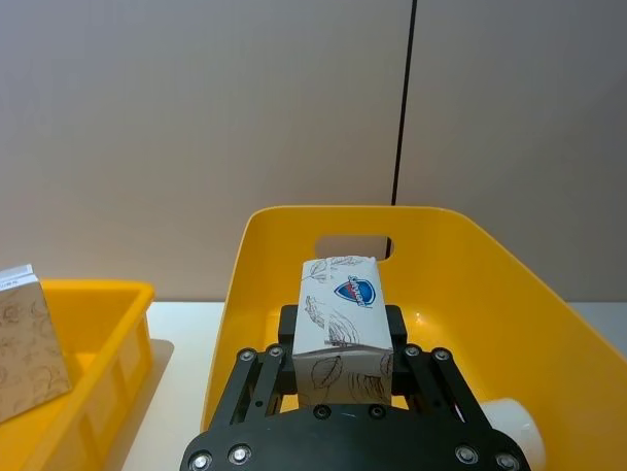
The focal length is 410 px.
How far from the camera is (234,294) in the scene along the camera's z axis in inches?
10.25

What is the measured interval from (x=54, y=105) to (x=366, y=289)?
1.126 ft

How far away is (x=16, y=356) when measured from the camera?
0.924 ft

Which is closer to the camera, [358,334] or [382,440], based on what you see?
[382,440]

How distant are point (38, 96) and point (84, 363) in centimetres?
23.6

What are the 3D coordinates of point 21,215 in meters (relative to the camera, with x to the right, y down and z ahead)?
(-0.289, -0.019, 0.399)

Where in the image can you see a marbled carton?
(342, 321)

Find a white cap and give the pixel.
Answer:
(513, 430)

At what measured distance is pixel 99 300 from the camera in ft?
1.10

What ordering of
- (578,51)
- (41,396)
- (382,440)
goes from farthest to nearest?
(578,51), (41,396), (382,440)

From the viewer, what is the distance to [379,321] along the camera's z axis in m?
0.15

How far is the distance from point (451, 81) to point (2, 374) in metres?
0.42

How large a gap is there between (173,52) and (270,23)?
0.280 ft

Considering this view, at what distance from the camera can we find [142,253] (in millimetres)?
421

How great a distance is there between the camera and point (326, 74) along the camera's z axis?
0.35 metres

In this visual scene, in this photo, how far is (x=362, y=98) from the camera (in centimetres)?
36.4

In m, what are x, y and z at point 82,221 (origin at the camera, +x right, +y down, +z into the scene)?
(-0.230, -0.014, 0.404)

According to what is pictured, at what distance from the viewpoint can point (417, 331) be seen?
398mm

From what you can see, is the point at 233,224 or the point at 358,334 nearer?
the point at 358,334
